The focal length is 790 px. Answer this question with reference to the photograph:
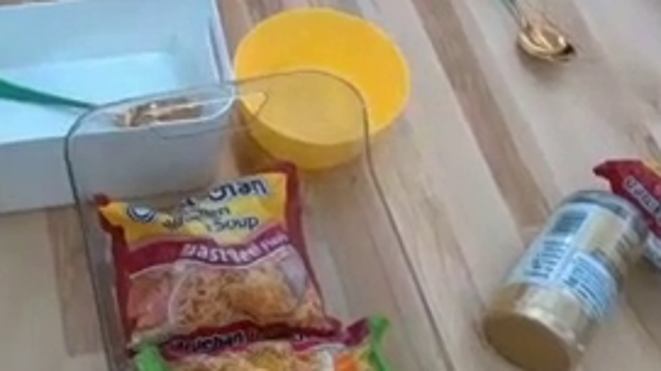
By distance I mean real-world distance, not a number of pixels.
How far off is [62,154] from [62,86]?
0.404 feet

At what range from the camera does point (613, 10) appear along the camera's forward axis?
69.9 cm

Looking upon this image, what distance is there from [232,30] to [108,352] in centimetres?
28.2

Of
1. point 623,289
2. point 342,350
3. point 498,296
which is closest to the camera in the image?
point 342,350

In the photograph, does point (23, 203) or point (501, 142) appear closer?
point (23, 203)

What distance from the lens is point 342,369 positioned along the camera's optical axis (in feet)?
1.413

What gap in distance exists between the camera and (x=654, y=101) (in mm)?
647

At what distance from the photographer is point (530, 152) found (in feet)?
1.971

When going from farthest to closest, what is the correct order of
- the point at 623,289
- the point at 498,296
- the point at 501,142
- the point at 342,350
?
1. the point at 501,142
2. the point at 623,289
3. the point at 498,296
4. the point at 342,350

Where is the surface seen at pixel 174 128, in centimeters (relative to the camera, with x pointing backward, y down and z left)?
(-46.8, -3.4, 9.3)

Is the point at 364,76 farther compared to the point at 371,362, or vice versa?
the point at 364,76

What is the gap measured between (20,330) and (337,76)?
271 mm

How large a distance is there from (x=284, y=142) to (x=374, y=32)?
111mm

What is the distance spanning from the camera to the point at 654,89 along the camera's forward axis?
0.655 m

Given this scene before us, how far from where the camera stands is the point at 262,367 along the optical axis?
1.382 feet

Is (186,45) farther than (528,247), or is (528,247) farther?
(186,45)

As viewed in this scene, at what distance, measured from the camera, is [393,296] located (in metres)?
0.516

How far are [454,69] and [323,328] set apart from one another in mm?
263

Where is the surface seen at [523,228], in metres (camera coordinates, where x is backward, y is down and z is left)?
(-0.562, 0.031, -0.129)

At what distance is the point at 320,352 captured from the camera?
17.16 inches

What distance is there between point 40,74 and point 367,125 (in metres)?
0.240

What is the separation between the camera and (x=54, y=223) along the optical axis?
50.6 cm

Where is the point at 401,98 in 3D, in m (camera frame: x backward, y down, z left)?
(-0.547, -0.056, -0.044)
